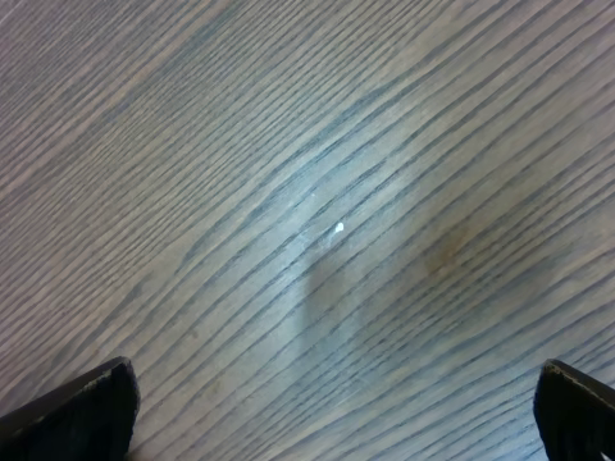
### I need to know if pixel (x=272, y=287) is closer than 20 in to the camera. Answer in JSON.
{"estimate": true}

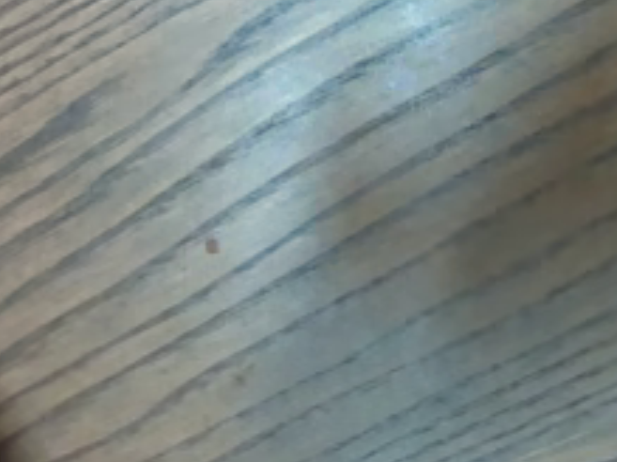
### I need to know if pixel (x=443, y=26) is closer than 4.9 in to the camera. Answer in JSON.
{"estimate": false}

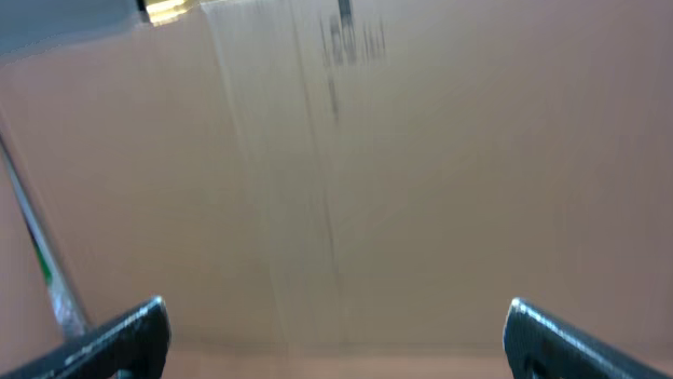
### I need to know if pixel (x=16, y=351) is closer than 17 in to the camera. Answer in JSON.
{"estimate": false}

